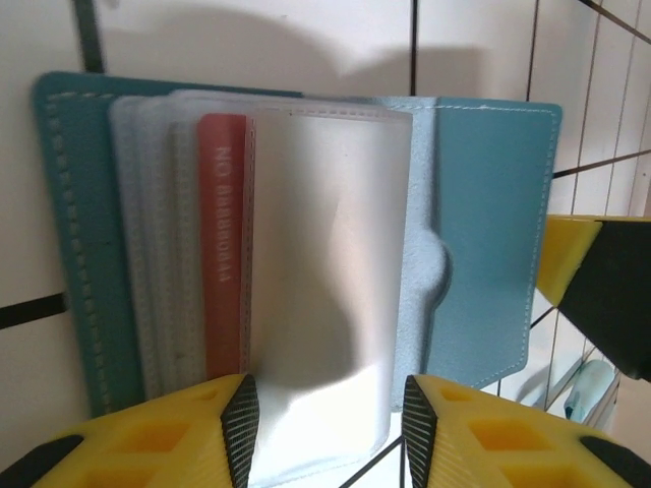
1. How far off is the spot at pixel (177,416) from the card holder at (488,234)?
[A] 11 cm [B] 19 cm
A
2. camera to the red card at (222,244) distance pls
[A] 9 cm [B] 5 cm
A
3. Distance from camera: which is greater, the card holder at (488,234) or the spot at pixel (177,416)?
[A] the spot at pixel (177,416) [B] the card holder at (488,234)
B
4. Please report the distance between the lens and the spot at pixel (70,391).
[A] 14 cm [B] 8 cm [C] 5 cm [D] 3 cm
B
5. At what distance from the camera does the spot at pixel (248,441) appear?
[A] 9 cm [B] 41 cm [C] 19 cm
A
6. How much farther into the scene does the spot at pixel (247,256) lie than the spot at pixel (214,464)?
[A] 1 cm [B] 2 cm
B
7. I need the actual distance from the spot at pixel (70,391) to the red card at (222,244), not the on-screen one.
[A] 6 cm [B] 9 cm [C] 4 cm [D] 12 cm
C
